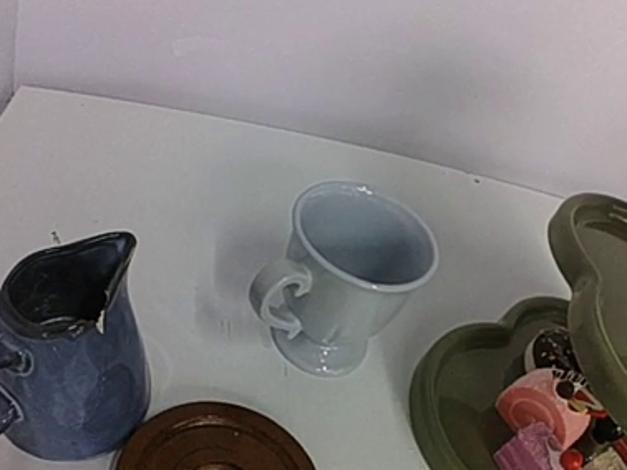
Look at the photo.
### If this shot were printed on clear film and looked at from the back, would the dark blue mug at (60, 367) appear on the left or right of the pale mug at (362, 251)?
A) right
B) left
A

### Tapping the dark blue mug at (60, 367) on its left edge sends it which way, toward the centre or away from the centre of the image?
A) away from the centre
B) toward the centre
B

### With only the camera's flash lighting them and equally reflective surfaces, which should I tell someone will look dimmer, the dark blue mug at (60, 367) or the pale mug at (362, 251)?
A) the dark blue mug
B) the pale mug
B

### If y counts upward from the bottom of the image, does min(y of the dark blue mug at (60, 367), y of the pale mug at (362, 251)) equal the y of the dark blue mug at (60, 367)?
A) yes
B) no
A

